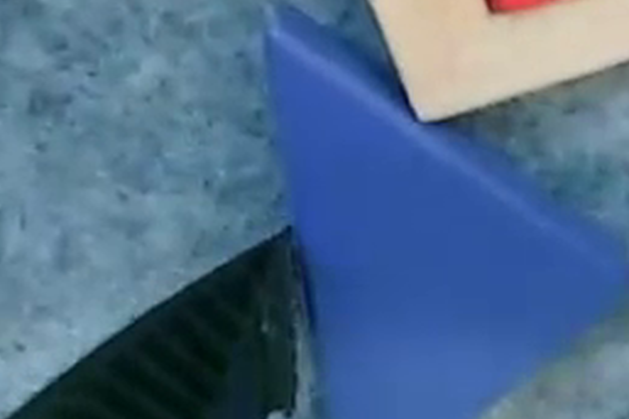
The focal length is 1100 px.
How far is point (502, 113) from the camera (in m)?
0.12
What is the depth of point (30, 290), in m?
0.13
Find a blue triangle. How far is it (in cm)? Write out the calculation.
Position in the image: (454, 280)
Edge pixels: (304, 266), (584, 220)
Apparent size = √((584 − 304)² + (266 − 220)²) = 284 px
Actual size ≈ 3.0 cm
Depth = focal length × actual size / apparent size = 1100 × 3.0 / 284 = 11.6 cm
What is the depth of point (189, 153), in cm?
12.2
